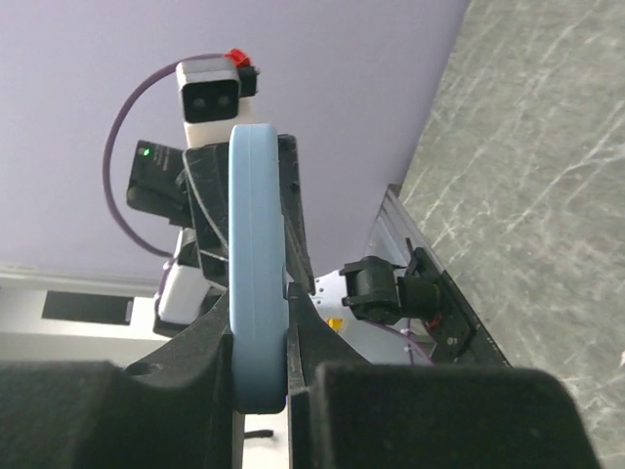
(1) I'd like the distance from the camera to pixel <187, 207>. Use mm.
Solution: 391 millimeters
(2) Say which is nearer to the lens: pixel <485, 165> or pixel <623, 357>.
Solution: Pixel <623, 357>
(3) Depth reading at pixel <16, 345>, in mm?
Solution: 3066 millimeters
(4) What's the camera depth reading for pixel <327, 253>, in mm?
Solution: 962 millimeters
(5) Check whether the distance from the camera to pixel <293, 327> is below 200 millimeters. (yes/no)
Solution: Yes
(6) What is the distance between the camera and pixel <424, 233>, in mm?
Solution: 738 millimeters
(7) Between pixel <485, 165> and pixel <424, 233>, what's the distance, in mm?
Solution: 176 millimeters
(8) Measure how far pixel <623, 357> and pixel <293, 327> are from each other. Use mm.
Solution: 403 millimeters
